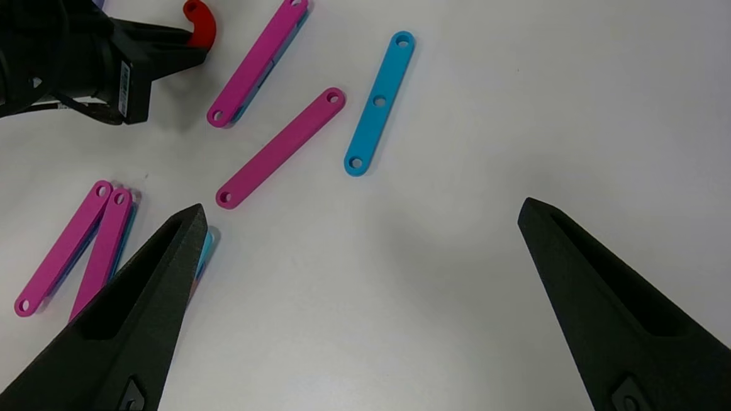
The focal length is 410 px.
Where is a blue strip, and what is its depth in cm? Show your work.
Pixel: (366, 139)
Endpoints: (352, 175), (407, 32)
Size in pixels = sqrt((407 - 352)^2 + (175 - 32)^2) = 153 px
Physical size: about 11.8 cm
Depth = focal length * physical size / size in pixels = 410 * 11.8 / 153 = 31.6 cm
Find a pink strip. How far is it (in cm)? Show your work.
Pixel: (326, 106)
Endpoints: (219, 205), (342, 91)
Size in pixels = sqrt((342 - 219)^2 + (205 - 91)^2) = 168 px
Physical size: about 12.8 cm
Depth = focal length * physical size / size in pixels = 410 * 12.8 / 168 = 31.2 cm
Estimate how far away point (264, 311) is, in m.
0.297
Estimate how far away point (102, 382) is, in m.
0.068
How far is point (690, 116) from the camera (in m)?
0.262
